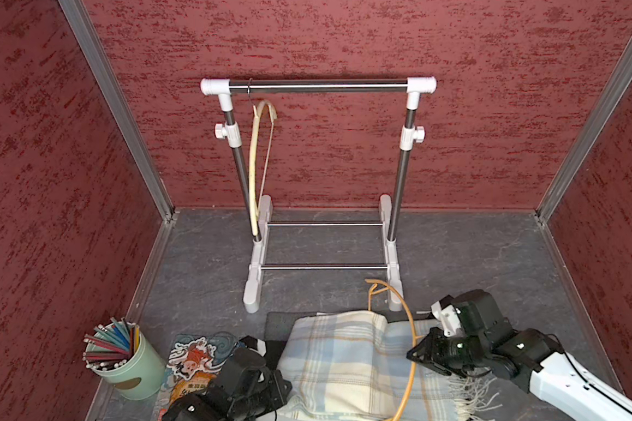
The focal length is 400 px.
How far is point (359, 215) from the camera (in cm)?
122.7
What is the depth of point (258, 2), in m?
0.81
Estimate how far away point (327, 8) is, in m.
0.81
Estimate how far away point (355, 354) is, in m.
0.87
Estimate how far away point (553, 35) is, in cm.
86.3
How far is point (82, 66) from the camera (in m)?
0.87
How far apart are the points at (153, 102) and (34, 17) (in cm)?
28.0
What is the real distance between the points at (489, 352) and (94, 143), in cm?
93.0
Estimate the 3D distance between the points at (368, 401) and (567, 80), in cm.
87.2
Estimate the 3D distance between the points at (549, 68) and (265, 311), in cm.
89.7
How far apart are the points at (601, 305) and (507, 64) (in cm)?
64.6
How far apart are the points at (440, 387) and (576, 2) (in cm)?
85.2
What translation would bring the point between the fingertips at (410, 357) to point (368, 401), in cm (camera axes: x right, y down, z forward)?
-8.6, 8.3, -1.5
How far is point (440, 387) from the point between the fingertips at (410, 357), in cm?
12.6
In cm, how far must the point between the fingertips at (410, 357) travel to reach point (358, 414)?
15.1
